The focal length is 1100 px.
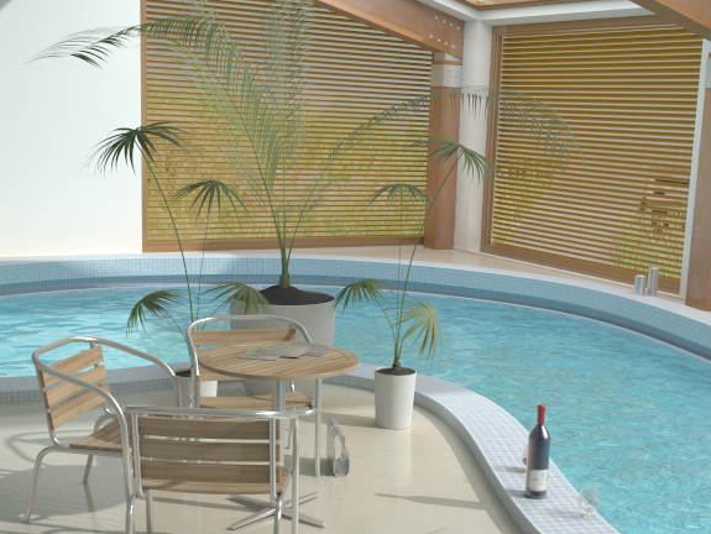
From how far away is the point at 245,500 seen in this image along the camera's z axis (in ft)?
16.5

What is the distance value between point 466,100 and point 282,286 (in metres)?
8.58

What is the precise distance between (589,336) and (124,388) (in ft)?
17.2

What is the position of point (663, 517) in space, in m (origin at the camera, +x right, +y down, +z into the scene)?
(1.65, 1.34, 5.69)

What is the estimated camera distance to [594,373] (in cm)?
903

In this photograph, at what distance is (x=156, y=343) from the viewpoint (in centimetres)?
972

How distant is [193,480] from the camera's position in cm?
407

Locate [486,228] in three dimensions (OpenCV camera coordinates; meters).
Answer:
(1.79, -0.53, 14.95)

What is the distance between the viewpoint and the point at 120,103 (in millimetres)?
13087

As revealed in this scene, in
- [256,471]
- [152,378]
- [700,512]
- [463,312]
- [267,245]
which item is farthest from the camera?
[267,245]

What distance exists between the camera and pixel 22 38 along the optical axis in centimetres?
1249

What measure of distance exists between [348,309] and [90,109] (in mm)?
3880

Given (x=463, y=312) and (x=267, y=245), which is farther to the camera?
(x=267, y=245)

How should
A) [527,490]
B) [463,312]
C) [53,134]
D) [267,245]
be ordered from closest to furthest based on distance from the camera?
[527,490] → [463,312] → [53,134] → [267,245]

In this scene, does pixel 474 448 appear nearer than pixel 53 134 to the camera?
Yes

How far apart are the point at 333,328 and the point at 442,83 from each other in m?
8.56

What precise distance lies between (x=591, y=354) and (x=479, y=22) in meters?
6.23

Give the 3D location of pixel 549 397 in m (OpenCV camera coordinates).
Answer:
(1.47, 0.99, 8.19)

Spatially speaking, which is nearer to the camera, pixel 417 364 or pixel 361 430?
pixel 361 430

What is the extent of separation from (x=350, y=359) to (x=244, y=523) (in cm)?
85

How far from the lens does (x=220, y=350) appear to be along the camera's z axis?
4946 millimetres

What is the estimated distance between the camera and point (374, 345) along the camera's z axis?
32.5 ft

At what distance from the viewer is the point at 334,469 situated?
545cm
